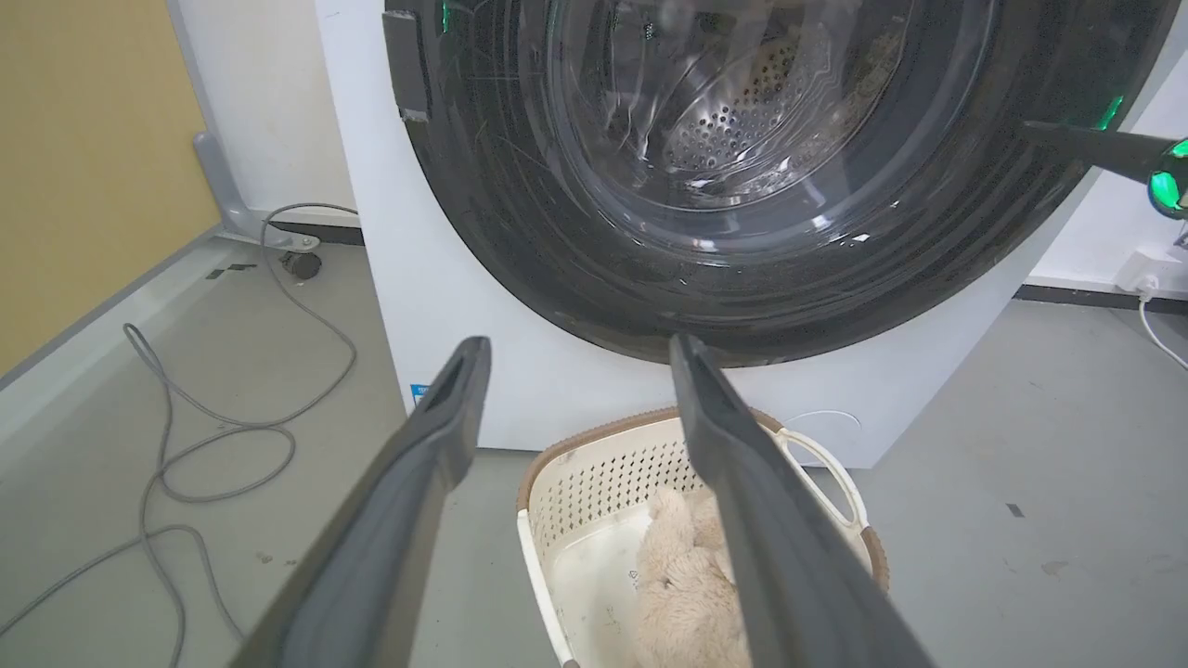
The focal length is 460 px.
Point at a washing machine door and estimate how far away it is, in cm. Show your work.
Pixel: (556, 231)
Edges: (429, 183), (1077, 183)
Size in pixels = 1077 − 429 = 648 px
Physical size ≈ 48.4 cm
Depth = focal length × physical size ÷ size in pixels = 460 × 48.4 ÷ 648 = 34.4 cm
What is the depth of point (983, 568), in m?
0.558
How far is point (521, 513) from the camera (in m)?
0.402
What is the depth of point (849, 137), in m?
0.407
